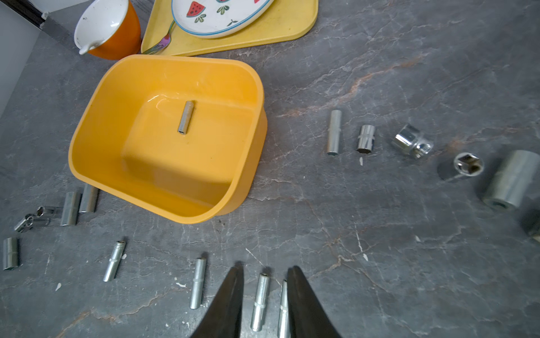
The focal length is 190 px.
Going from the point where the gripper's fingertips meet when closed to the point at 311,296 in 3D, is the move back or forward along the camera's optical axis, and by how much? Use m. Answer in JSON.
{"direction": "back", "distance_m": 0.022}

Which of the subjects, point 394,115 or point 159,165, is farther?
point 159,165

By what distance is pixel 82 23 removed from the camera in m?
0.340

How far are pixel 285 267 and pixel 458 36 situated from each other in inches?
11.99

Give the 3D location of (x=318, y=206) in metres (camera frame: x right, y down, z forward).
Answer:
(0.058, 0.038, 0.205)

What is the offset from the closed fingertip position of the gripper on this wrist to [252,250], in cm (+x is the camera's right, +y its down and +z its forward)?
(-1.4, 3.5, 11.6)

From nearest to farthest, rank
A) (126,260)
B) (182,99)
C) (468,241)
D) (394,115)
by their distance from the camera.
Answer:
(468,241), (394,115), (126,260), (182,99)

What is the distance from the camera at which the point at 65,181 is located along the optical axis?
1.069 ft

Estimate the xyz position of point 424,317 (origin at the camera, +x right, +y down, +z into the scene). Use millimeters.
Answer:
(135, 117, 159)

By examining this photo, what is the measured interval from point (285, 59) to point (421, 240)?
25.2 cm

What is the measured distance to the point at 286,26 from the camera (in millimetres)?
275

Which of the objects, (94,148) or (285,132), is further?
(94,148)

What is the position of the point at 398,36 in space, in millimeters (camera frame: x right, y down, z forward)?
(163, -150, 230)

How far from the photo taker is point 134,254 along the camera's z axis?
0.824ft

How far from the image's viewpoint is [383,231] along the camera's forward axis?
183mm

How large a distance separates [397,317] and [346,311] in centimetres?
4.2

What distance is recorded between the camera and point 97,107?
25.9 cm

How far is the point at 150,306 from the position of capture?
22.7 centimetres

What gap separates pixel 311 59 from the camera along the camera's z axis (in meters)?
0.254

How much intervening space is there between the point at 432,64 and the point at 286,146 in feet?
0.596

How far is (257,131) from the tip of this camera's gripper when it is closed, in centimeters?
12.1

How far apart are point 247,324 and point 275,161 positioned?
6.45 inches

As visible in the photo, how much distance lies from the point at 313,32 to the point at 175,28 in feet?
0.823

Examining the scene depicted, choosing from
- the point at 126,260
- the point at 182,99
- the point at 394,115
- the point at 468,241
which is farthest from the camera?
the point at 182,99

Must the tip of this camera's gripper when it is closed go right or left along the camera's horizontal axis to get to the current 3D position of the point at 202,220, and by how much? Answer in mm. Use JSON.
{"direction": "left", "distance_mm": 54}

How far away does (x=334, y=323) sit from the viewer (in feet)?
0.572

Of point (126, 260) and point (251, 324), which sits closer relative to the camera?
point (251, 324)
